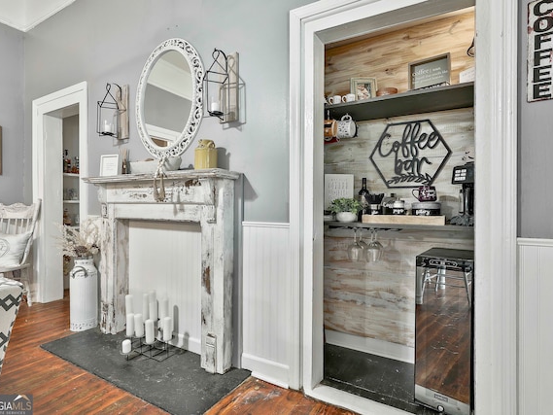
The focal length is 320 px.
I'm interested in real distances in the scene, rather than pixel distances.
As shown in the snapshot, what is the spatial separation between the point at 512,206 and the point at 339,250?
138 cm

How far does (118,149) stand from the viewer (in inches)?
106

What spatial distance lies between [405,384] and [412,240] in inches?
36.2

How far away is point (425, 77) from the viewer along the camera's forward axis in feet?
6.64

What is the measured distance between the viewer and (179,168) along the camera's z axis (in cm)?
228

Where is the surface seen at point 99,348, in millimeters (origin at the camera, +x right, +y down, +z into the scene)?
(-1257, 1002, 2268)

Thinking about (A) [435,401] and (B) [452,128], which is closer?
(A) [435,401]

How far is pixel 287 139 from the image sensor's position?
1872 mm

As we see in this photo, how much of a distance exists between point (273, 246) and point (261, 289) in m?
0.28

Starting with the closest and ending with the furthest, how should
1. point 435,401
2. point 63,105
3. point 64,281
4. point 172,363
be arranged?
point 435,401 < point 172,363 < point 63,105 < point 64,281

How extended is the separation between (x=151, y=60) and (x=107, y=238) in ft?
4.70

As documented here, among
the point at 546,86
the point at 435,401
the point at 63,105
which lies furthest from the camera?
the point at 63,105

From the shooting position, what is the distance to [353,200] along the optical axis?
84.1 inches

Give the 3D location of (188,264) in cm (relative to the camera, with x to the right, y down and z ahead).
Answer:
(-64, 42, 230)

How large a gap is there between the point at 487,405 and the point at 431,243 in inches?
40.4

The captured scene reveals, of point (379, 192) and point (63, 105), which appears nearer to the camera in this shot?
point (379, 192)

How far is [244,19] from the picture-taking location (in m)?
2.01

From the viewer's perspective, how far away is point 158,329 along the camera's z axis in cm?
241

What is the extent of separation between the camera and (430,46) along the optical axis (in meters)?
2.17

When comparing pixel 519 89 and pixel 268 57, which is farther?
pixel 268 57

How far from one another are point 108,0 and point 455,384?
376cm

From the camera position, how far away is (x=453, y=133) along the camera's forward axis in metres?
2.09

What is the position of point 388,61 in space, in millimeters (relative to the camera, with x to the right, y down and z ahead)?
(830, -1082, 2330)
